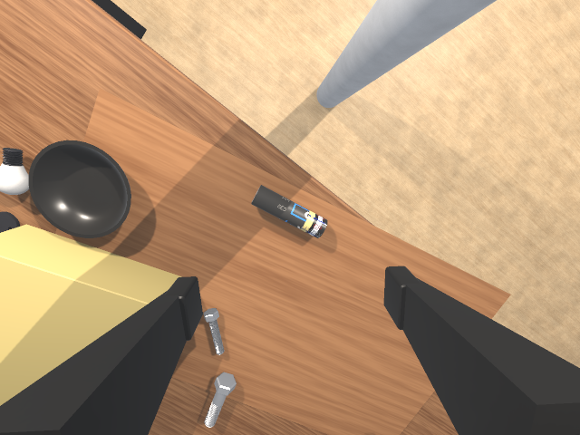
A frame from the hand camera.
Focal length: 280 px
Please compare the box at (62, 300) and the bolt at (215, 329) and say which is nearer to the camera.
the box
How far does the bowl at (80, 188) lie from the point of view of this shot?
23.4 centimetres
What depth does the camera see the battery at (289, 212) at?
22.9 centimetres
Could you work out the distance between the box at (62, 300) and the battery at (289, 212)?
18.5 centimetres
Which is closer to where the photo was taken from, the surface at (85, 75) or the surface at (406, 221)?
the surface at (85, 75)
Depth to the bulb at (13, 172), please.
21.8 centimetres
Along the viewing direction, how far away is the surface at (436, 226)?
113.5 centimetres
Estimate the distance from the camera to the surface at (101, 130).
22.6 centimetres
